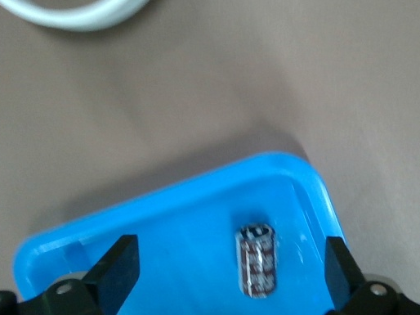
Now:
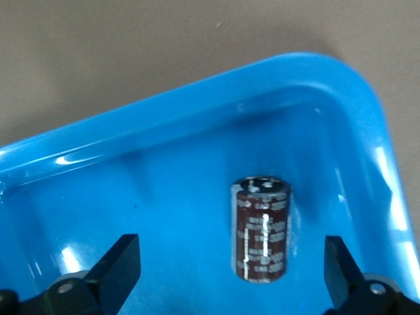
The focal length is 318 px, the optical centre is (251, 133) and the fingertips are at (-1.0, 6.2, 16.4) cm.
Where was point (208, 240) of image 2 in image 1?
[221, 271]
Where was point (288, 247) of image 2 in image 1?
[276, 272]
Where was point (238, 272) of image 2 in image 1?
[244, 291]
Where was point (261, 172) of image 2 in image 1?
[254, 224]
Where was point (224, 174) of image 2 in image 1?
[229, 227]
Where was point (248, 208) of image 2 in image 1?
[248, 248]
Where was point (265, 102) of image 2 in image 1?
[252, 182]
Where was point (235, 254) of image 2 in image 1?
[242, 280]
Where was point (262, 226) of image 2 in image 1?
[258, 259]
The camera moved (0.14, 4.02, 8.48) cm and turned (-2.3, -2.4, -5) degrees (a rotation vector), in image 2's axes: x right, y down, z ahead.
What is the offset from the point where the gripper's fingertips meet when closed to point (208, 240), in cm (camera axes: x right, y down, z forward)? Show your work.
Same point in image 1: (221, 271)
Lens distortion: small, but there's too little parallax to triangulate reliably
Depth by eye ≈ 18.8 cm
Right of the camera = (x - centre x) × depth / focal length = (208 - 251) × 18.8 / 318 = -2.5 cm
Down from the camera = (y - centre y) × depth / focal length = (240 - 133) × 18.8 / 318 = 6.3 cm
From the fingertips = (right, down, depth) - fingertips = (-2.5, 6.3, 18.8) - (-1.0, 6.2, 16.4) = (-1.5, 0.1, 2.4) cm
If I closed now, would that point be between the fingertips? no
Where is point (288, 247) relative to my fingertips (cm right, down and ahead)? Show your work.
Same point in image 1: (276, 272)
Lens distortion: small
Corrected for the turn = (276, 272) rotated by (2.3, 2.4, 5) degrees = (277, 260)
Disparity in y = 260 - 247 = 13 px
Pixels from centre = 260 - 133 = 127 px
Depth = (focal length × move down - pixels from centre × move ahead) / disparity = (318 × 4.02 - 127 × 8.48) / 13 = (1278.36 - 1076.96) / 13 = 201.4 / 13 = 15.5 cm
Right of the camera = (x - centre x) × depth / focal length = (288 - 251) × 15.5 / 318 = 1.8 cm
Down from the camera = (y - centre y) × depth / focal length = (247 - 133) × 15.5 / 318 = 5.6 cm
From the fingertips = (right, down, depth) - fingertips = (1.8, 5.6, 15.5) - (-1.0, 6.2, 16.4) = (2.8, -0.6, -0.9) cm
If I closed now, would that point be between the fingertips? maybe
